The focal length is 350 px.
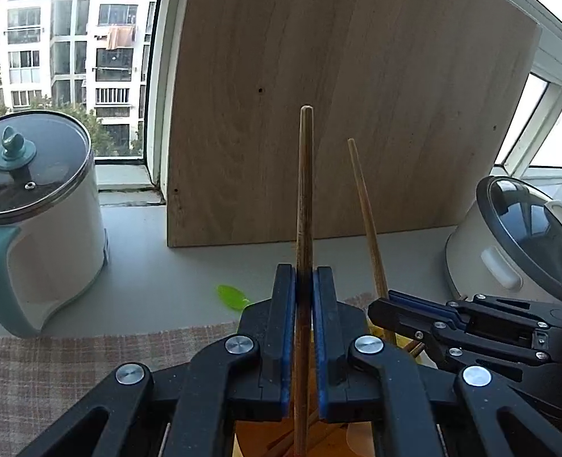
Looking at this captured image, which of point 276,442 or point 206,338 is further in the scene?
point 206,338

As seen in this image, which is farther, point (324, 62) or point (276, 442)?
point (324, 62)

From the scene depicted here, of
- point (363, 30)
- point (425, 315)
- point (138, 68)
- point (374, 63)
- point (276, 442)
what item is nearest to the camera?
point (425, 315)

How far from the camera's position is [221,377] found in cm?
7.1

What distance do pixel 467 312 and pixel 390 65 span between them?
0.30 meters

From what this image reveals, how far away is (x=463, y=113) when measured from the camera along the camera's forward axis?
45.2cm

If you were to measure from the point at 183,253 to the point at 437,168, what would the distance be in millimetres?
393

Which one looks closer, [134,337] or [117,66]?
[134,337]

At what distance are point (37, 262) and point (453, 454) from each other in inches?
12.54

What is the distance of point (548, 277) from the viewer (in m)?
0.32

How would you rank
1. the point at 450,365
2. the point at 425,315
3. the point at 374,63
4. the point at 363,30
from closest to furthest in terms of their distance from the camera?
1. the point at 450,365
2. the point at 425,315
3. the point at 363,30
4. the point at 374,63

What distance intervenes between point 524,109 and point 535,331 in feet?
2.69

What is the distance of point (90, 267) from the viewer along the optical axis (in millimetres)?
333

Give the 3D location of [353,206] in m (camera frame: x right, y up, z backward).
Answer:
(0.103, 0.031, -0.489)

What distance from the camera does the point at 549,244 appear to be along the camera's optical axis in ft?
1.25

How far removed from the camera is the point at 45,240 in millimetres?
253

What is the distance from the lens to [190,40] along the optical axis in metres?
0.28

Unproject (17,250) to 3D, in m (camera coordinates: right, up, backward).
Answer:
(-0.214, -0.025, -0.225)

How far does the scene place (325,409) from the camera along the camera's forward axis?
6.9cm

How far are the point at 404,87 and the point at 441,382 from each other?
15.79 inches

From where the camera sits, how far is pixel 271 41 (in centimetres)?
31.0

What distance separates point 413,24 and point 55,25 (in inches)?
17.22

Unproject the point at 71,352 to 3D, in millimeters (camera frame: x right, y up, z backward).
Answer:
(-212, -131, -294)
